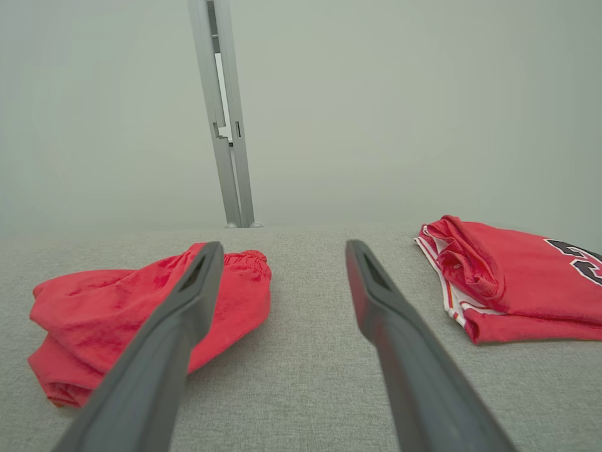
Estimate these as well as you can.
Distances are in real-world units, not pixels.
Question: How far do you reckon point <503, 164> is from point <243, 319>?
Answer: Roughly 29.4 inches.

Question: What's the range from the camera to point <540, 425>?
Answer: Roughly 8.5 inches.

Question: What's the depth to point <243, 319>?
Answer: Roughly 9.8 inches.

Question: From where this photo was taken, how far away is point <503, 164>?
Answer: Roughly 29.5 inches.

